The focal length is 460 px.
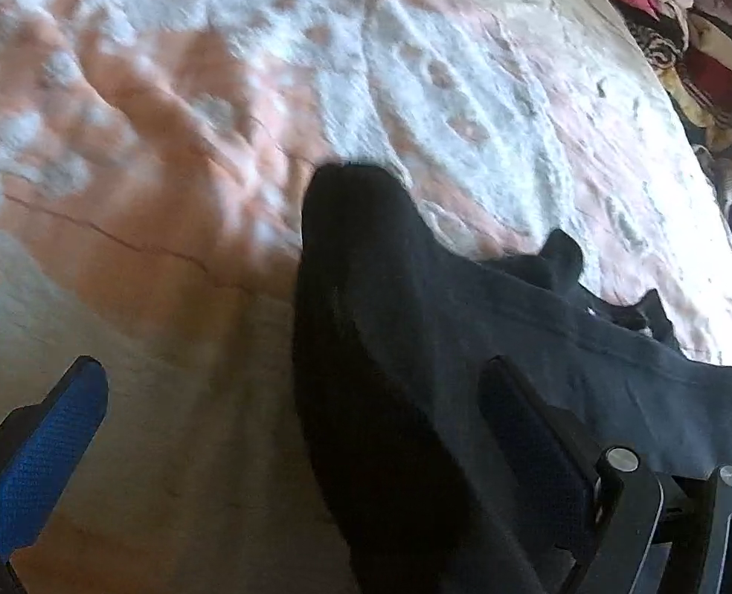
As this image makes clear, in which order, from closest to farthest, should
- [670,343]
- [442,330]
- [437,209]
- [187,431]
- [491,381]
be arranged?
[491,381], [187,431], [442,330], [437,209], [670,343]

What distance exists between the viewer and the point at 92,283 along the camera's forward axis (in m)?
0.129

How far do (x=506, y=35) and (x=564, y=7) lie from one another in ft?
1.335

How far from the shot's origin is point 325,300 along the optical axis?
5.38 inches

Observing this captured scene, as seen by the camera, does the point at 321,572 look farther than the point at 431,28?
No

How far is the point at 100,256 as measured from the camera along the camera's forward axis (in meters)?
0.133

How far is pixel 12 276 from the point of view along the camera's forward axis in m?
0.116

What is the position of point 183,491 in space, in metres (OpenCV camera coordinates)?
(-0.053, 0.062, 0.125)

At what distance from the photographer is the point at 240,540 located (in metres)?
0.128

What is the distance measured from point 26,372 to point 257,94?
0.152m

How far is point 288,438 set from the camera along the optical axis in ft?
0.489

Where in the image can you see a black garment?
[440,358]

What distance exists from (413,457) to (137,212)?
0.395 ft

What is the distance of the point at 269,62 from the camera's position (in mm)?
210

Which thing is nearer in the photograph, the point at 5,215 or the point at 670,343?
the point at 5,215

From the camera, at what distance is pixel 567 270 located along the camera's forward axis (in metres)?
0.223

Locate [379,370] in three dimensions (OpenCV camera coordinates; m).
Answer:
(0.004, 0.021, 0.127)

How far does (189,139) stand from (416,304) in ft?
0.341
